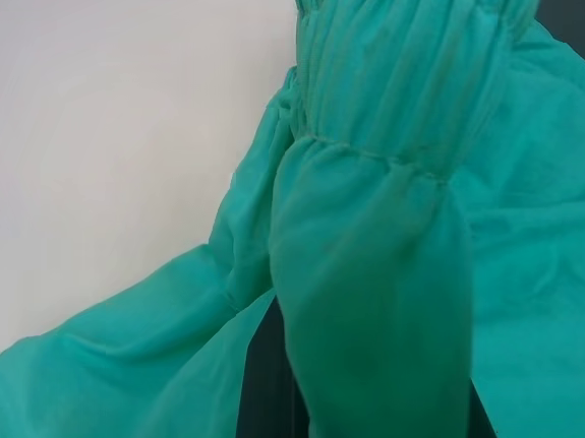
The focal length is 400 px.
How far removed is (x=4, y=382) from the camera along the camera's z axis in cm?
12.6

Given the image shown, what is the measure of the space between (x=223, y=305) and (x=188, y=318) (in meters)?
0.01

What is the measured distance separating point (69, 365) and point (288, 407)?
9.7 cm

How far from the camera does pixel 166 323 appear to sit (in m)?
0.12

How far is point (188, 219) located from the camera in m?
0.19

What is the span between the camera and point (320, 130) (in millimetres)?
70

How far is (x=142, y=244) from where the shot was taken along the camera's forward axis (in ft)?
0.61

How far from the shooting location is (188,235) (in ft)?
0.61

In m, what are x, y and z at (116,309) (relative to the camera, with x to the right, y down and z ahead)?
(-0.058, 0.030, 0.133)

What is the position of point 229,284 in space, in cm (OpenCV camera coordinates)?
(-1.9, 1.9, 12.0)

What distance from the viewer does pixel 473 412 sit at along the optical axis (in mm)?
63

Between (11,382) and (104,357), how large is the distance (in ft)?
0.10

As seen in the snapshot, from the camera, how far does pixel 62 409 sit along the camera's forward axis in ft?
0.39

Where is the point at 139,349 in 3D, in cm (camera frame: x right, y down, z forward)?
(-4.6, 4.0, 12.2)

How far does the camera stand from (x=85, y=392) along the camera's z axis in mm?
121

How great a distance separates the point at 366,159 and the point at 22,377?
0.418 feet
